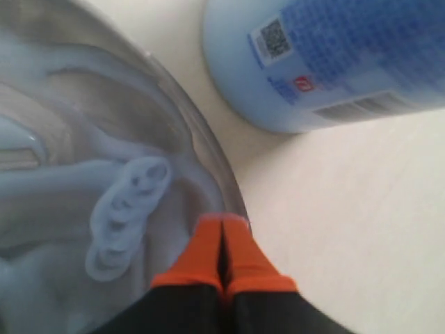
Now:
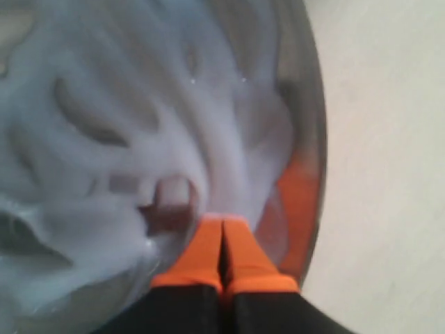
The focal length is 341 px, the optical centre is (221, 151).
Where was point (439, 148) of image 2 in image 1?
[359, 303]
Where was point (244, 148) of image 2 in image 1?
hidden
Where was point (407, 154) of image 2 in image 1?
[332, 310]
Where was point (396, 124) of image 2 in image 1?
[321, 283]
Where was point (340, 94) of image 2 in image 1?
[272, 260]
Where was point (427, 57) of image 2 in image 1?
[339, 229]
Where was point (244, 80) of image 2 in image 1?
hidden
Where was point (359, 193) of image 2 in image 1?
out of view
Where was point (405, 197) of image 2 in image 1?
out of view
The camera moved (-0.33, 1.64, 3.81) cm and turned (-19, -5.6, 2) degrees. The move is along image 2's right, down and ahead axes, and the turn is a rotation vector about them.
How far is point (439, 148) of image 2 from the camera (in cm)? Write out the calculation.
Same point in image 1: (359, 303)
Lens distortion: small
With the camera's turn undone = (359, 303) rotated by (19, 5.6, -2) degrees = (389, 179)
Shift in x = 389 - 439 = -50 px
Pixels from centre = 389 - 221 = 168 px
Depth = (focal length * move right - pixels from centre * move ahead) / shift = (341 * (-0.33) - 168 * 3.81) / (-50) = (-112.53 - 640.08) / (-50) = -752.61 / (-50) = 15.1 cm
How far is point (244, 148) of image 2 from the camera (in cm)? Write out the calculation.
Same point in image 1: hidden, so can't triangulate
Depth by eye ~ 11.9 cm
